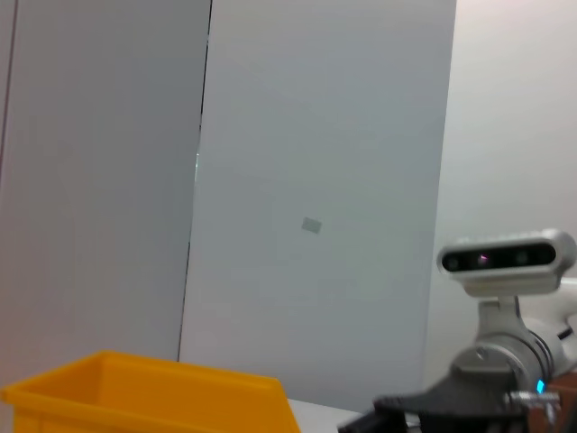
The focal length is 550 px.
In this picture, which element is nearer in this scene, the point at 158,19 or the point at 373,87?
the point at 158,19

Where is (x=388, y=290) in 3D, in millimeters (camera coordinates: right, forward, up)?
(173, 901, -118)

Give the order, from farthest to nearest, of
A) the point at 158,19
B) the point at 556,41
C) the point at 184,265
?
the point at 556,41, the point at 184,265, the point at 158,19

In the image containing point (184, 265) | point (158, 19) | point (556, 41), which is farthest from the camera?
point (556, 41)

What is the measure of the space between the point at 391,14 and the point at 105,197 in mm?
547

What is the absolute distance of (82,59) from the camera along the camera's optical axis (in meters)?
0.612

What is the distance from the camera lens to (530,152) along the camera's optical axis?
2516mm

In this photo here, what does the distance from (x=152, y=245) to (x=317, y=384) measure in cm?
35.6

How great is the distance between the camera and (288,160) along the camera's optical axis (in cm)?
90.3

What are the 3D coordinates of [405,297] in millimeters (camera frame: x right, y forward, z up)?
(201, 901, -128)

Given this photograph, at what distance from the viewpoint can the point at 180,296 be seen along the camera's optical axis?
889 millimetres

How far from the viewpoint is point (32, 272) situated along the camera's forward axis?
561mm

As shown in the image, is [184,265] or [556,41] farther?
[556,41]

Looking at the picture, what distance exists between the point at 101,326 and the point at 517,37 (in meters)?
2.391

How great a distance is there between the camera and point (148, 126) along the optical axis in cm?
75.4

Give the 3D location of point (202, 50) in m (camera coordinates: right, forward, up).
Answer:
(-0.129, 0.895, 0.275)

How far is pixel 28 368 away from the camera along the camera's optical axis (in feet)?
1.856

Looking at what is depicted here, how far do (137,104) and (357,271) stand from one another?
0.431m

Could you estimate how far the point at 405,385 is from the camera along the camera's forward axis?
90.1 centimetres

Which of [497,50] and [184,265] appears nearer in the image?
[184,265]

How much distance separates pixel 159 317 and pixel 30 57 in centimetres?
42.1

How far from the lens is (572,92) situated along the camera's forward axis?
2.481 metres

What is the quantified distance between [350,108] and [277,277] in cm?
30.2
